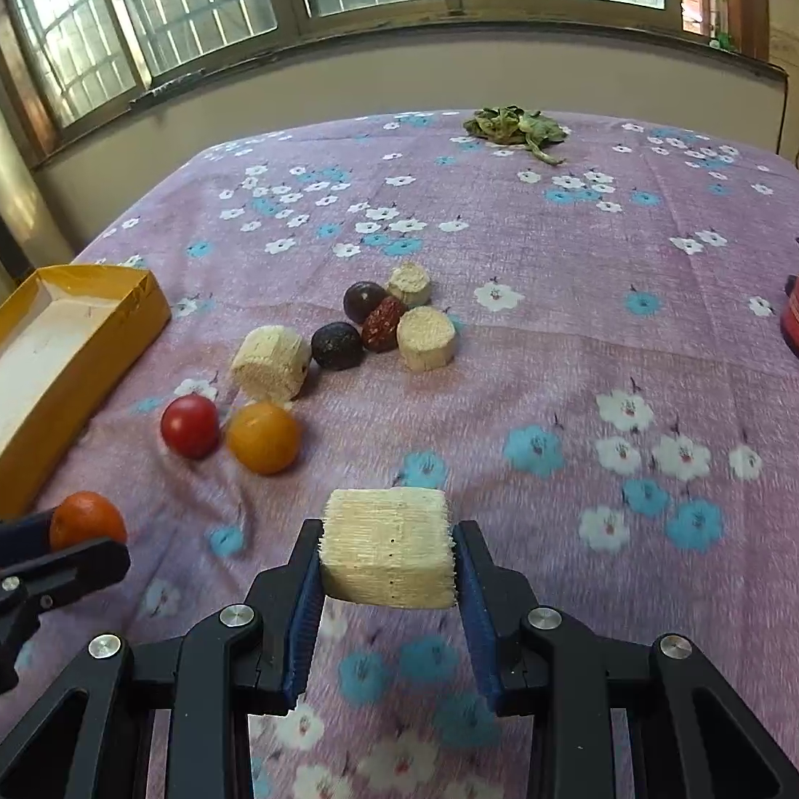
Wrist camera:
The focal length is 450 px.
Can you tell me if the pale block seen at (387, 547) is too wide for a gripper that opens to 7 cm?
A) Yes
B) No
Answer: B
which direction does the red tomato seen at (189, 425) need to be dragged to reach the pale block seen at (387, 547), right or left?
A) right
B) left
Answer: A
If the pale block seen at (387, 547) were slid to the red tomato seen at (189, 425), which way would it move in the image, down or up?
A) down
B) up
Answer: B
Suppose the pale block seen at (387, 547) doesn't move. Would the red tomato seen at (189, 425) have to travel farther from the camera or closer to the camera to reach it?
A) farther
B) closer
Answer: B
